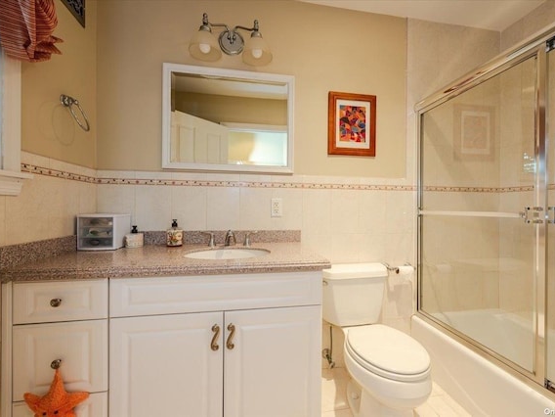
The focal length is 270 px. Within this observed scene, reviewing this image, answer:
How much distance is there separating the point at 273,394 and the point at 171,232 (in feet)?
3.11

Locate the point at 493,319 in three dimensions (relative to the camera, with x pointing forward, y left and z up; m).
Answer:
(1.69, -1.41, -0.72)

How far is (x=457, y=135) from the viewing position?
72.7 inches

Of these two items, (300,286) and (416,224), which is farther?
(416,224)

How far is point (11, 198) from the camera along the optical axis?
1024mm

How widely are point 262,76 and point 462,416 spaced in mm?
2212

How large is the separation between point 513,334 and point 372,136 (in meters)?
1.44

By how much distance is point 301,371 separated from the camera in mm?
1139

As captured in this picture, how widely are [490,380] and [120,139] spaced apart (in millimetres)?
2360

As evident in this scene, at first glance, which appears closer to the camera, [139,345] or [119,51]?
[139,345]

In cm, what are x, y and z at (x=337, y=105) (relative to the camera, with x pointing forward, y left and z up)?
(174, -40, 68)

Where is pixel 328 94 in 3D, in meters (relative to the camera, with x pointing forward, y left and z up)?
(1.74, -0.34, 0.75)

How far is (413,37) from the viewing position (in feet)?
6.06

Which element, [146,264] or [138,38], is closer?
[146,264]

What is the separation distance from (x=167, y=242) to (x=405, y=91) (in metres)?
1.85

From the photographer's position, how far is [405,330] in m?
1.84

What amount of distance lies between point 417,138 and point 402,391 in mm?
1536

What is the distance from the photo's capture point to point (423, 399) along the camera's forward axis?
1.09 metres

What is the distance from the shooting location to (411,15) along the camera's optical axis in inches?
71.3

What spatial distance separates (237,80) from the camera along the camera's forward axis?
1.65 m

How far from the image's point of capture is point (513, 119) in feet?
5.72
